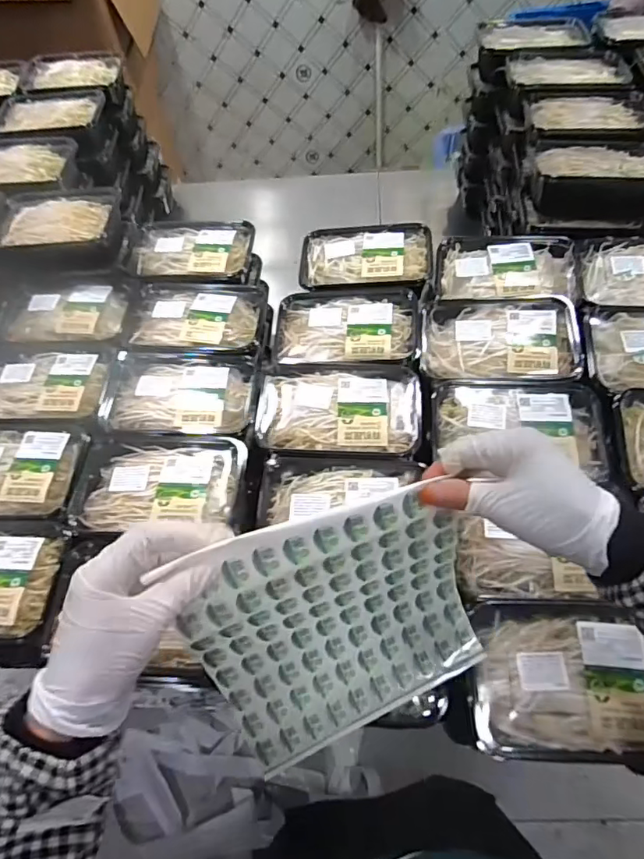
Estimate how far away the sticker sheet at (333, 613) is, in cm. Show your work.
Edges: (201, 663), (456, 520)
Real span ≈ 22.3 cm
Span in pixels = √((456 - 201)² + (663 - 520)²) = 292 px
Focal length ≈ 530 px
Distance from the camera = focal length · real span / span in pixels = 530 · 22.3 / 292 = 40.5 cm
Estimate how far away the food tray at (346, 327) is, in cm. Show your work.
Edges: (275, 331), (419, 327)
Real span ≈ 18.6 cm
Span in pixels = √((419 - 275)² + (331 - 327)²) = 144 px
Distance from the camera = focal length · real span / span in pixels = 530 · 18.6 / 144 = 68.5 cm
